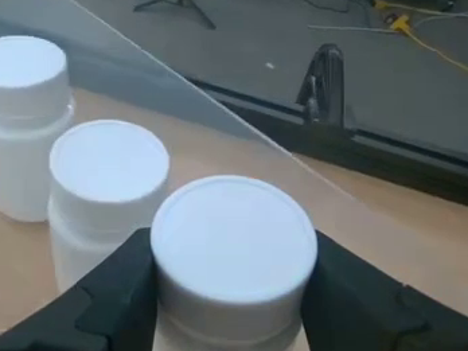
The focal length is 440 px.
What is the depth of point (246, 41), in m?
2.140
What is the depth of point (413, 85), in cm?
189.0
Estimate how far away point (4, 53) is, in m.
0.157
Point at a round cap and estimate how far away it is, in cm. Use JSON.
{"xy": [233, 233], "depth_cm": 9.3}
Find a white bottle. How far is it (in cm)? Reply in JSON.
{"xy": [15, 65], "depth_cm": 15.4}
